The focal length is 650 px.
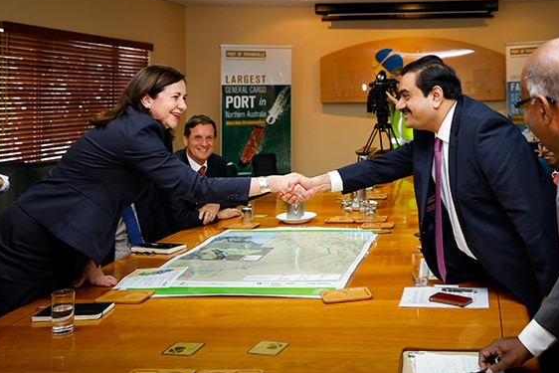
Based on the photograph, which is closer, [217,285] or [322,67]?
[217,285]

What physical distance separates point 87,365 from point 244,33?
293 inches

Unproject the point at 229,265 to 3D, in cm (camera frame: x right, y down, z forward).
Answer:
(-19, 30, 248)

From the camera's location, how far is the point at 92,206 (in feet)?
7.36

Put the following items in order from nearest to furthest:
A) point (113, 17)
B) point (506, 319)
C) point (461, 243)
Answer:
1. point (506, 319)
2. point (461, 243)
3. point (113, 17)

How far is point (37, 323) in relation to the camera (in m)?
1.83

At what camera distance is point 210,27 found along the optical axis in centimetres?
856

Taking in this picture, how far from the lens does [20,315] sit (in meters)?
1.94

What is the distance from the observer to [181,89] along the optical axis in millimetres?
2509

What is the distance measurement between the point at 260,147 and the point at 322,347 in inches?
270

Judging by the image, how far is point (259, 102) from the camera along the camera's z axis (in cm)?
820

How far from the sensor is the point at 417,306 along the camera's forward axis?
1880mm

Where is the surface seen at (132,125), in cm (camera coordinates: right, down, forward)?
(-52, -21, 231)

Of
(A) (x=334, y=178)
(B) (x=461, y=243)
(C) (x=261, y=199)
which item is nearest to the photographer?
(B) (x=461, y=243)

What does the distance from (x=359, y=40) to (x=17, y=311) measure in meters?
7.03

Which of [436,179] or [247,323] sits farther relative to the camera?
[436,179]

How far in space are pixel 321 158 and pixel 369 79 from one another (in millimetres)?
1213

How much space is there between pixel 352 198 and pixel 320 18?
16.8ft

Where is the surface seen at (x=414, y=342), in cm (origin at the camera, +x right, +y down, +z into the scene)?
(33, 38, 159)

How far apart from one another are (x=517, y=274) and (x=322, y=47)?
270 inches

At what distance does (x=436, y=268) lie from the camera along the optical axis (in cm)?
216

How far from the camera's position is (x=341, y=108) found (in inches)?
336

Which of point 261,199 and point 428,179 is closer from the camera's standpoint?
point 428,179
